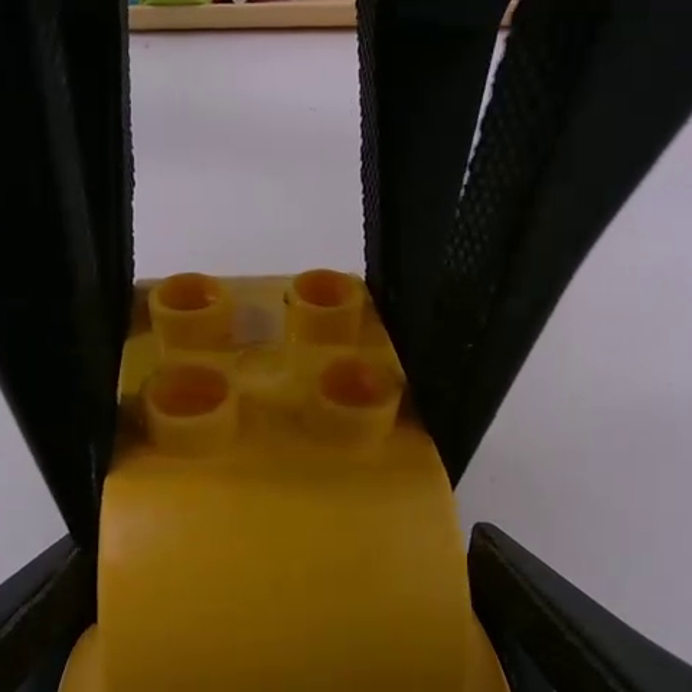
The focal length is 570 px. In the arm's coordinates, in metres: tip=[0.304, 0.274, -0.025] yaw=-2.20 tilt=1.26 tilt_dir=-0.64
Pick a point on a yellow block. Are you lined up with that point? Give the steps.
Yellow block: at (284, 548)
Going straight down, the gripper lands at: (288, 559)
Offset right in the image ≈ 0.000 m
Offset up in the image ≈ -0.020 m
Image right, in the arm's axes = (cos(yaw), sin(yaw)) = (cos(-2.20), sin(-2.20)) = (-0.589, -0.808)
Image up, in the arm's axes = (-sin(yaw), cos(yaw)) = (0.808, -0.589)
Move = offset right · image right + offset up · image up = 0.000 · (-0.589, -0.808) + (-0.020) · (0.808, -0.589) = (-0.016, 0.012) m
Goal = tip + move = (0.304, 0.274) + (-0.016, 0.012) = (0.288, 0.286) m
Distance to move = √((-0.016)² + 0.012²) = 0.02000 m
Lined up (within 0.02 m)? 0.02000 ≥ 0.02, so no
